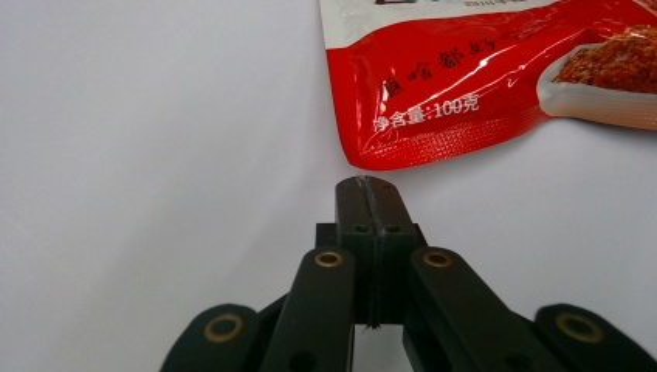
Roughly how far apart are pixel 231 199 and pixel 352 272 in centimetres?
8.2

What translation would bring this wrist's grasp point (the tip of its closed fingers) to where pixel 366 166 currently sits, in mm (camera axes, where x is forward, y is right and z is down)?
(4, 3, -13)

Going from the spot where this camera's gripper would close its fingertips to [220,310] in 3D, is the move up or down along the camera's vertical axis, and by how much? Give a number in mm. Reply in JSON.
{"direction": "down", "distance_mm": 16}

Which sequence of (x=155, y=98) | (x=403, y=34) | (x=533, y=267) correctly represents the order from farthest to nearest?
(x=155, y=98) > (x=403, y=34) > (x=533, y=267)

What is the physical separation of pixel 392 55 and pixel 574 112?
0.07 metres

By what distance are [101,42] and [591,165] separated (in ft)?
0.76

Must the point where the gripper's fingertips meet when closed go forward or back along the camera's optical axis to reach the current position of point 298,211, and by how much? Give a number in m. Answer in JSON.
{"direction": "forward", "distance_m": 0.019}

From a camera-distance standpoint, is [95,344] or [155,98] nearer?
[95,344]

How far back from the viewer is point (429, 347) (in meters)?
0.07

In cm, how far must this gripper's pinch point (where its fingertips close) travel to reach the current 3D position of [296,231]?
3.0

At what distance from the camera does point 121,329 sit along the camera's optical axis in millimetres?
122

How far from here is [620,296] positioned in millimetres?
111

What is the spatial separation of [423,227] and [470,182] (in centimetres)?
2.6

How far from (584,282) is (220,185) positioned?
0.453 feet

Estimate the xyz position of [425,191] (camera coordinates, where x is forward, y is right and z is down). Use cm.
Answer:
(12.9, 3.8, 0.2)

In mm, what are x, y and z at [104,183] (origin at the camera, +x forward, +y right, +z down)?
(144, -96, -1)

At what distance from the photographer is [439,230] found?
0.406 feet

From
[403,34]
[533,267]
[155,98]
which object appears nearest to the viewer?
[533,267]

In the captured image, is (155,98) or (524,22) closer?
(524,22)

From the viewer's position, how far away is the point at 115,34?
0.17 metres

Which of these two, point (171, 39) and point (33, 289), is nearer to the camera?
point (33, 289)

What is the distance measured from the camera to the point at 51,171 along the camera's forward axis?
0.15 m

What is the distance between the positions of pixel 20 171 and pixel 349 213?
158 mm

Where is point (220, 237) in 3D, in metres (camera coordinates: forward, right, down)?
(0.131, -0.041, 0.021)

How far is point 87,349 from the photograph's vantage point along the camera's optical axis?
4.76 inches

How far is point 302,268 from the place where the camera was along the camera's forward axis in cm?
6.9

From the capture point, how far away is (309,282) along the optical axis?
6.5cm
